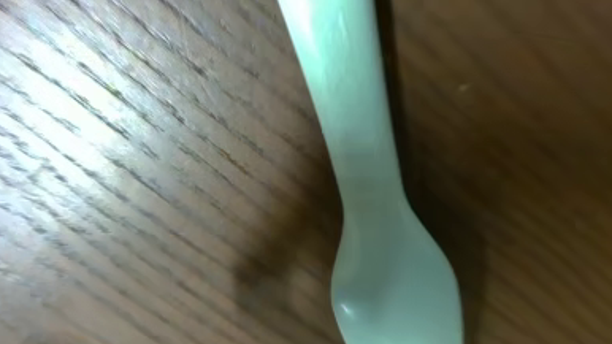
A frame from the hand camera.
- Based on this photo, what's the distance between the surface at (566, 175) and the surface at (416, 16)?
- 44 millimetres
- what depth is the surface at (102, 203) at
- 116 millimetres
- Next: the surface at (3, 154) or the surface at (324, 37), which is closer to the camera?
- the surface at (324, 37)
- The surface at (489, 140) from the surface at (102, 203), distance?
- 82 millimetres
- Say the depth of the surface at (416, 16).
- 95 millimetres
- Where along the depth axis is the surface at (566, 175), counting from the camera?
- 101 millimetres
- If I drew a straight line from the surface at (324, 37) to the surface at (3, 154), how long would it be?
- 72 millimetres
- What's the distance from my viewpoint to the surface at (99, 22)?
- 103 millimetres
